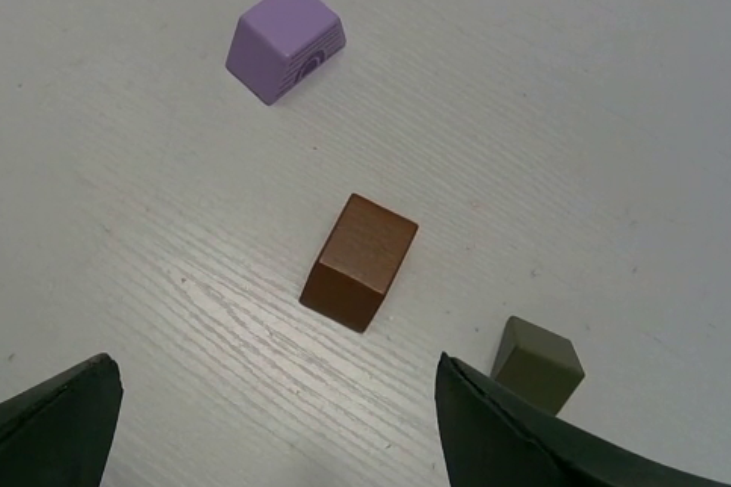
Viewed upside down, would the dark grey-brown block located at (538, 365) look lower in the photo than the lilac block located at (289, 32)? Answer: no
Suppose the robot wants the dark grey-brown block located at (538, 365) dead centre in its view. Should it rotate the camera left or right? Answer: right
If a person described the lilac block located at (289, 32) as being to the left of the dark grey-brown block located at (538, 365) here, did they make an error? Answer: no
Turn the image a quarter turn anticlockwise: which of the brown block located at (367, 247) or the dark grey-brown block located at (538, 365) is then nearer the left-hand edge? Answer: the brown block
